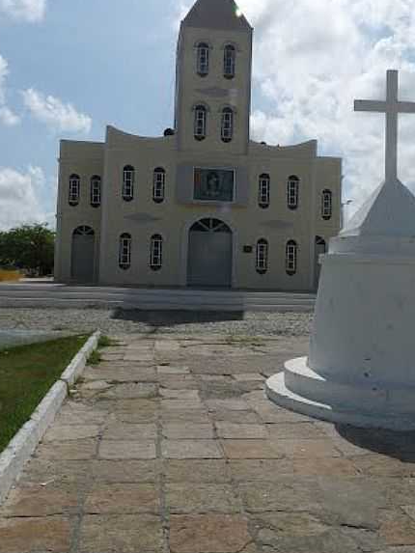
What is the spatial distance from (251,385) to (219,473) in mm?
3314

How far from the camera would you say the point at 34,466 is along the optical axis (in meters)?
4.56

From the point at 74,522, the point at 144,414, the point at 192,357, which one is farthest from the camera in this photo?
the point at 192,357

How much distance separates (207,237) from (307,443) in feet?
75.0

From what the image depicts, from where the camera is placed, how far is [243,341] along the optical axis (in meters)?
12.5

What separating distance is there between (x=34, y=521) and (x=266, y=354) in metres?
7.31

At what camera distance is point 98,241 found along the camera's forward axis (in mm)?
28312

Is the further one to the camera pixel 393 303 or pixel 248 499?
pixel 393 303

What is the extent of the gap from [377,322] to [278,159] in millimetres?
22523

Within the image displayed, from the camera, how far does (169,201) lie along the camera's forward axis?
27398mm

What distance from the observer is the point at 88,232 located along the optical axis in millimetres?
28526

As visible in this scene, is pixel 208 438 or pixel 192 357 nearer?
pixel 208 438

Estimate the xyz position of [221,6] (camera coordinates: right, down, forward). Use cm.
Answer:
(64, -1242, 2804)

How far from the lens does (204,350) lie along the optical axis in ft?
36.0

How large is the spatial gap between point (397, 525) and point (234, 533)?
958mm

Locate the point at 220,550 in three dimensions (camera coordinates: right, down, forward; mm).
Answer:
(69, 1427, 3268)

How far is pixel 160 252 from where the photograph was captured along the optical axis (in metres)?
27.4

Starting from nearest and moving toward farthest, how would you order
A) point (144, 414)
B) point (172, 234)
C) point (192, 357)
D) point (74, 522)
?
point (74, 522)
point (144, 414)
point (192, 357)
point (172, 234)

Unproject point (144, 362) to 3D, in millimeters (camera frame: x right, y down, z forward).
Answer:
(-959, 1302, 9464)

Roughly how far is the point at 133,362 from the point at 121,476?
5127mm

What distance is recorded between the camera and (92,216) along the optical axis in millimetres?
28423

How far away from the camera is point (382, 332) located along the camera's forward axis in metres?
6.20

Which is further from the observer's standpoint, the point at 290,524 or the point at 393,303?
the point at 393,303
